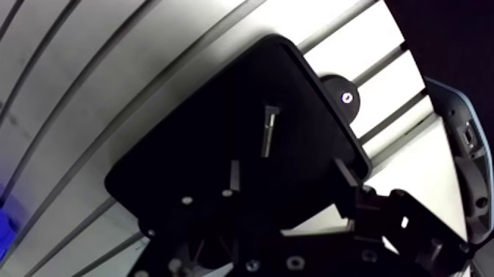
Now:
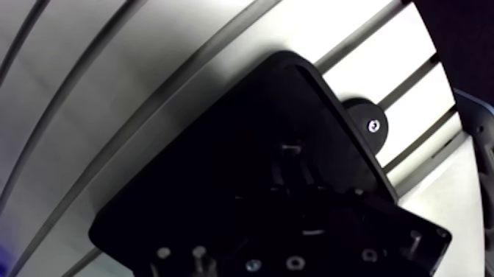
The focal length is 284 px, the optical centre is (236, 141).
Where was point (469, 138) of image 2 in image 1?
[439, 118]
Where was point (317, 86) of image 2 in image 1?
[299, 62]
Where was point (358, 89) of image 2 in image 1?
[334, 69]
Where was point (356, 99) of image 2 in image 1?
[332, 76]
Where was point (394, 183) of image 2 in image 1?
[370, 155]
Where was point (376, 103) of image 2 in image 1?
[349, 80]
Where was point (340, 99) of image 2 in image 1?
[318, 75]
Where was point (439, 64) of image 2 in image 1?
[408, 51]
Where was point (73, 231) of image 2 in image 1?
[89, 184]
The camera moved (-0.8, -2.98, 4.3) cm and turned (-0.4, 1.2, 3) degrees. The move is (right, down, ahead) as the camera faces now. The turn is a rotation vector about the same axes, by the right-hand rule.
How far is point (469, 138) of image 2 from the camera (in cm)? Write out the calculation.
Match in image 1: (439, 118)
Lens distortion: too large to triangulate
Estimated depth ≈ 17.5 cm
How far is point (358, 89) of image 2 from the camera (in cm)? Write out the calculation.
Match in image 1: (334, 69)
Lens distortion: too large to triangulate
Estimated depth ≈ 16.6 cm
